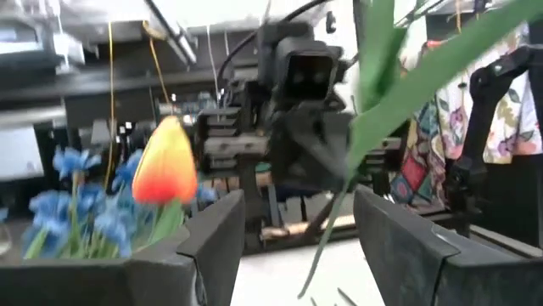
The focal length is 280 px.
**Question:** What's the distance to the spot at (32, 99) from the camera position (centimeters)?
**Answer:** 418.6 centimeters

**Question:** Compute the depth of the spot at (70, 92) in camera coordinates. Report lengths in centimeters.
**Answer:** 428.1 centimeters

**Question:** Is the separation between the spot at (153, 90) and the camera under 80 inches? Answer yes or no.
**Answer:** No

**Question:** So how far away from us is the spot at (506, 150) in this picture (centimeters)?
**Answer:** 215.3 centimeters

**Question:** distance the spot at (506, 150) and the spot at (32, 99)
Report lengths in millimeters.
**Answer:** 5976 millimeters

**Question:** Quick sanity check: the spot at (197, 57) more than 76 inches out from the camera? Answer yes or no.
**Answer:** Yes

